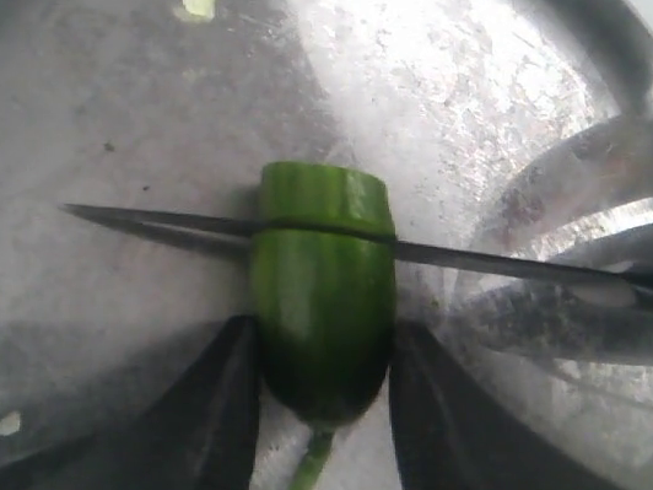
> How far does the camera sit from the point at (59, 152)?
11.3 cm.
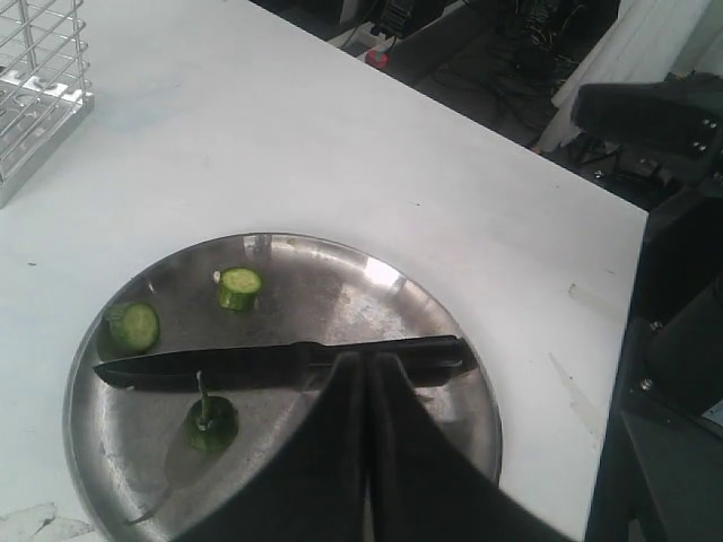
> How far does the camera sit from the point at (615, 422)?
40.3 cm.
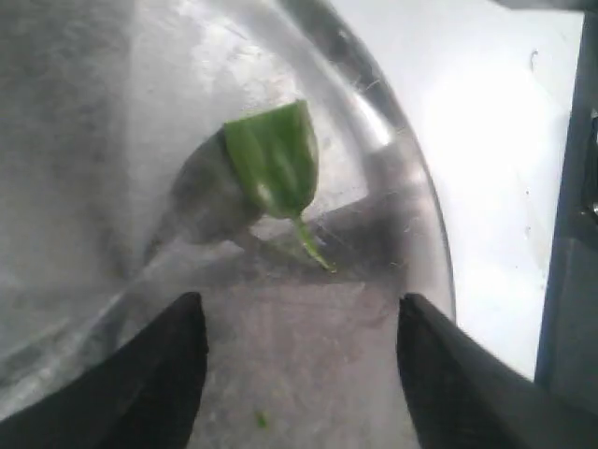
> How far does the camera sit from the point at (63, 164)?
13.6 cm.
